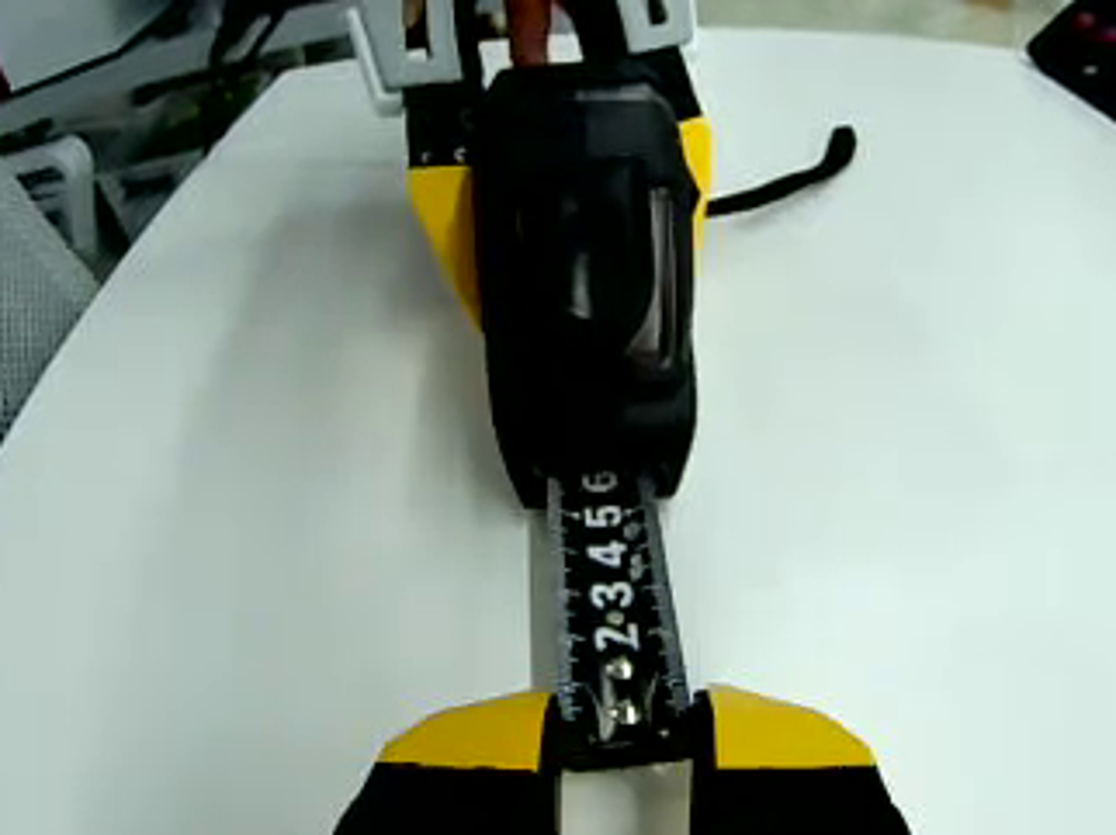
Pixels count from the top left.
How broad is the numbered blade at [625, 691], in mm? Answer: 21 millimetres.
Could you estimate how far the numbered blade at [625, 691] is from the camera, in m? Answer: 0.115 metres.
